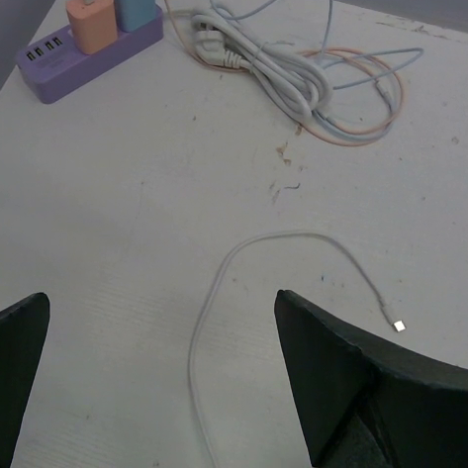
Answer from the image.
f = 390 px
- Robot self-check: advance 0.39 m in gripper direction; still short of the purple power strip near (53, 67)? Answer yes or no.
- No
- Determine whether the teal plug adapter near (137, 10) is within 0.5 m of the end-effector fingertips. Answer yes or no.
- Yes
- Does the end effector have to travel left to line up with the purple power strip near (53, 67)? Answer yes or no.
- Yes
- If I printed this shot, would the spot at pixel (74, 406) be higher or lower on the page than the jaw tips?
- Lower
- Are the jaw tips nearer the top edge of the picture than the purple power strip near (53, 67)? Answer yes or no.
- No
